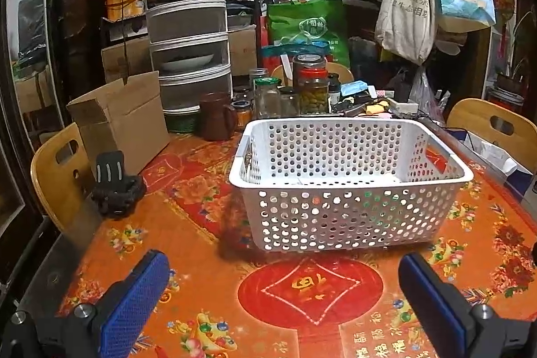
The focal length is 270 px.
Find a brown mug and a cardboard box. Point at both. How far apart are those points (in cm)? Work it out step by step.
Brown mug: pixel (216, 122), depth: about 66.9 cm
Cardboard box: pixel (124, 129), depth: about 49.0 cm
Offset in the image plane: about 16.6 cm
Depth offset = 66.9 - 49.0 = 17.9 cm
Straight-line distance = sqrt(offset in the image plane^2 + depth offset^2) = sqrt(16.6^2 + 17.9^2) = 24.4 cm
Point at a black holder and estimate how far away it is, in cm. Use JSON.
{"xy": [115, 186], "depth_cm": 42.1}
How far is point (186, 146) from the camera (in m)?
0.673
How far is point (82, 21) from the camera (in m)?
0.834
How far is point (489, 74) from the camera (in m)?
1.716
